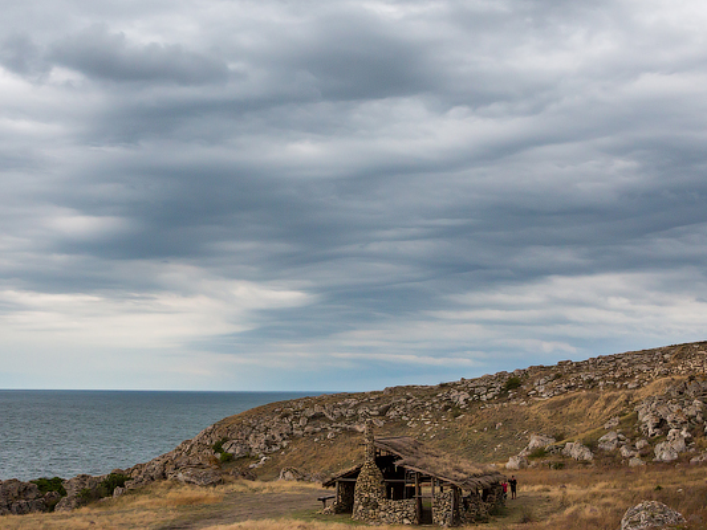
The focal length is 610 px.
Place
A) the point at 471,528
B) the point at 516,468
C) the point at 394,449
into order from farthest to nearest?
1. the point at 516,468
2. the point at 394,449
3. the point at 471,528

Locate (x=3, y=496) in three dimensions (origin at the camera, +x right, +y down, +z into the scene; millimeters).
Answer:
(-32300, 21623, 56230)

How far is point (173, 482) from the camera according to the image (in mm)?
62772

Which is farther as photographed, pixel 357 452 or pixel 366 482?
pixel 357 452

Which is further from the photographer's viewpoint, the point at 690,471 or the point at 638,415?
the point at 638,415

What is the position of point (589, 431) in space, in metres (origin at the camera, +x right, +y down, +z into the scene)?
(25.96, 18.41, 64.12)

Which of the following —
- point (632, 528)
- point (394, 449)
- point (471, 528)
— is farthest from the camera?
point (394, 449)

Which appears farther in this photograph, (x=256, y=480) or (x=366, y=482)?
(x=256, y=480)

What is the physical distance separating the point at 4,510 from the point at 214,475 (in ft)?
64.4

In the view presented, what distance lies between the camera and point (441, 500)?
3892 centimetres

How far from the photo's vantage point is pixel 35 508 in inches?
2167

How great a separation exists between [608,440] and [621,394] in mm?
16190

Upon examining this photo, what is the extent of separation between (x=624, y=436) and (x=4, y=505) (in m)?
58.4

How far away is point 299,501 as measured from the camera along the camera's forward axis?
168ft

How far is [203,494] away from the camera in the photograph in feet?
182

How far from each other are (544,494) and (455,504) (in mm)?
11056

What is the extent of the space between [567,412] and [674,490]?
125ft

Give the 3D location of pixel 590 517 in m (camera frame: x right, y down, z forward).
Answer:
(13.48, 14.39, 32.76)

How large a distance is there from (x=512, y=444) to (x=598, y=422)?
401 inches

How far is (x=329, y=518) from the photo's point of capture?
41.9m

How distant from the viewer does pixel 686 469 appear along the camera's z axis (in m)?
45.2

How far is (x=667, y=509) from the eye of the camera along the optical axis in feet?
91.4

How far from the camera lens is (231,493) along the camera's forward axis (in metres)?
57.4
